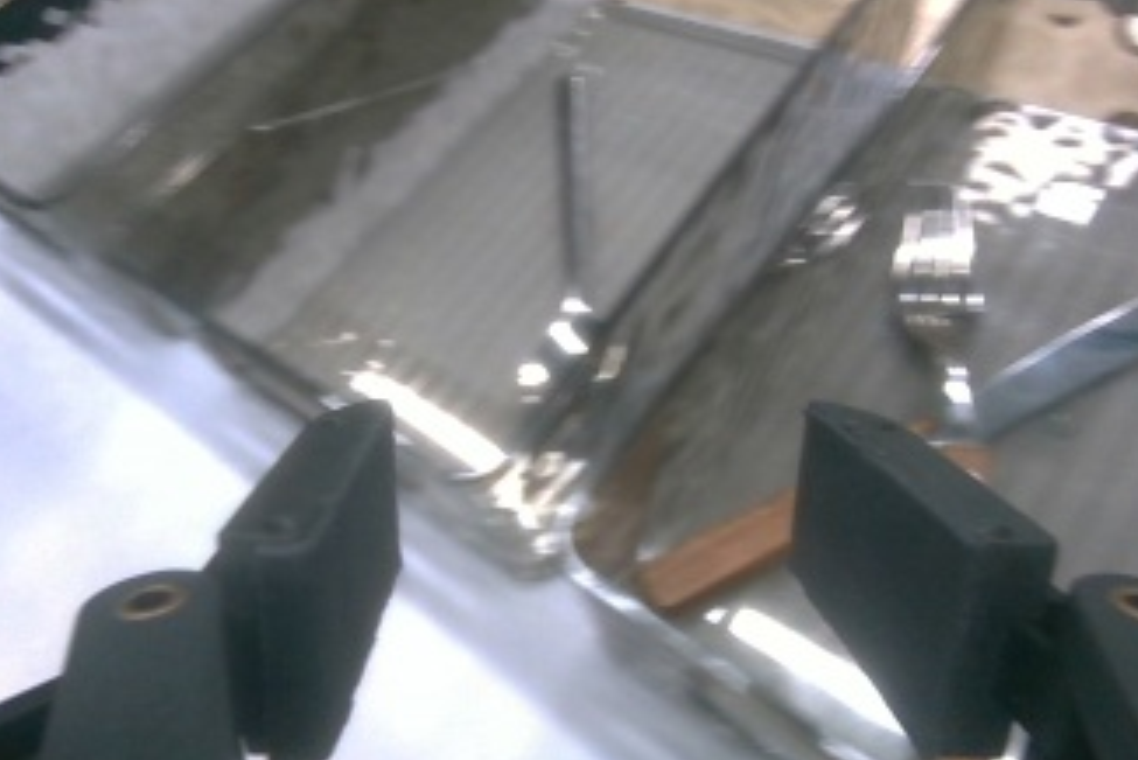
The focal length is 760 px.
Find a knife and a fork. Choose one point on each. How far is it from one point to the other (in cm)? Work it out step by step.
Knife: at (733, 551), depth ≈ 20.6 cm
Fork: at (933, 278), depth ≈ 25.3 cm
Difference in the image plane ≈ 11.4 cm
Depth difference = 25.3 - 20.6 = 4.7 cm
Total distance = √(difference in the image plane² + depth difference²) = √(11.4² + 4.7²) = 12.3 cm
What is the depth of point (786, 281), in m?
0.198
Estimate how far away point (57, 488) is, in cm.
28.0
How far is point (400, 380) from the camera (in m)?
0.273
